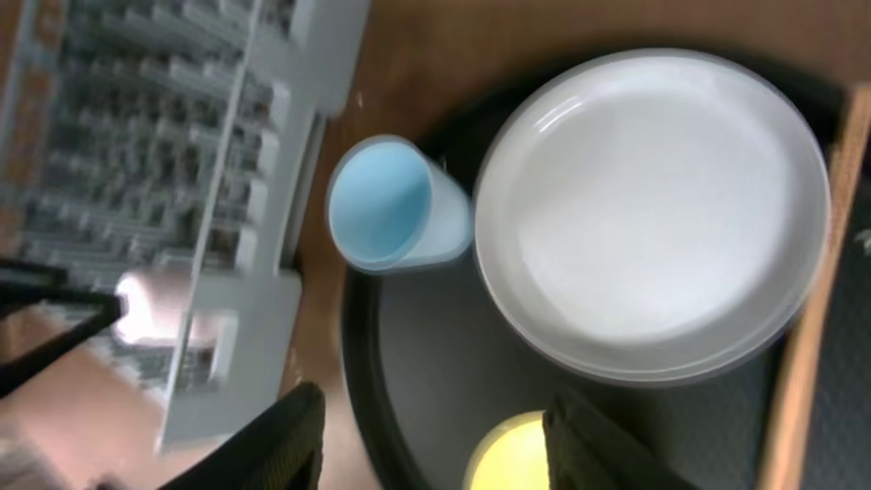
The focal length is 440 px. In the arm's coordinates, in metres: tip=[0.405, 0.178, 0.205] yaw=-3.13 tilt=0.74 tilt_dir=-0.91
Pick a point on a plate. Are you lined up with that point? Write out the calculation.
Plate: pixel (651, 195)
Where the gripper would land if it went straight down: (594, 342)
Offset right in the image ≈ 0.037 m
Offset up in the image ≈ 0.088 m
Image right, in the arm's axes = (cos(yaw), sin(yaw)) = (cos(-3.13), sin(-3.13)) = (-1.000, -0.012)
Image up, in the arm's axes = (-sin(yaw), cos(yaw)) = (0.012, -1.000)
Move = offset right × image right + offset up × image up = 0.037 × (-1.000, -0.012) + 0.088 × (0.012, -1.000) = (-0.036, -0.088) m
Target = tip + move = (0.405, 0.178) + (-0.036, -0.088) = (0.369, 0.090) m
Length of the move = √((-0.036)² + (-0.088)²) = 0.095 m
Lined up (within 0.02 m)? 0.095 ≥ 0.02, so no
